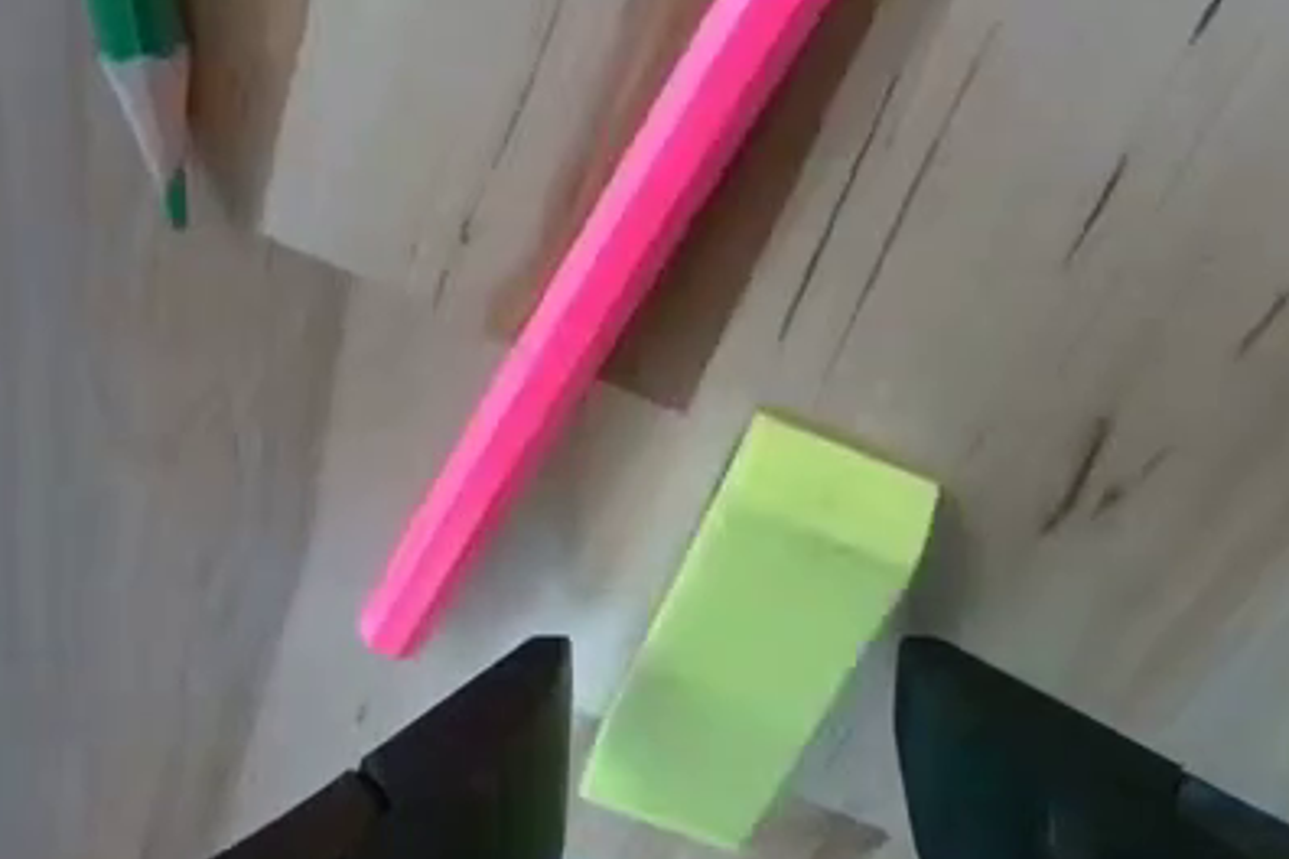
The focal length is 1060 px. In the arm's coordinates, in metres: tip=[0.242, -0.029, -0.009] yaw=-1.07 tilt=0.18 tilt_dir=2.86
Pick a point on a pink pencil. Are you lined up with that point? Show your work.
Pink pencil: pixel (620, 255)
Spot straight below the gripper: (752, 686)
Error right in the picture ≈ -0.014 m
Error up in the picture ≈ 0.044 m
Picture right, in the arm's axes = (cos(yaw), sin(yaw)) = (cos(-1.07), sin(-1.07)) = (0.480, -0.877)
Picture up, in the arm's axes = (-sin(yaw), cos(yaw)) = (0.877, 0.480)
Move = error right * picture right + error up * picture up = -0.014 * (0.480, -0.877) + 0.044 * (0.877, 0.480) = (0.032, 0.033) m
New position = tip + move = (0.242, -0.029) + (0.032, 0.033) = (0.274, 0.004) m
Distance to move = sqrt(0.032^2 + 0.033^2) = 0.046 m
Lined up (within 0.02 m)? 0.046 >= 0.02, so no
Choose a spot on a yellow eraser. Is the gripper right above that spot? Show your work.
Yellow eraser: pixel (760, 629)
Spot straight below the gripper: (752, 686)
Error right in the picture ≈ 0.000 m
Error up in the picture ≈ 0.007 m
Picture right, in the arm's axes = (cos(yaw), sin(yaw)) = (cos(-1.07), sin(-1.07)) = (0.480, -0.877)
Picture up, in the arm's axes = (-sin(yaw), cos(yaw)) = (0.877, 0.480)
Move = error right * picture right + error up * picture up = 0.000 * (0.480, -0.877) + 0.007 * (0.877, 0.480) = (0.006, 0.003) m
New position = tip + move = (0.242, -0.029) + (0.006, 0.003) = (0.248, -0.026) m
Distance to move = sqrt(0.006^2 + 0.003^2) = 0.007 m
Lined up (within 0.02 m)? 0.007 < 0.02, so yes
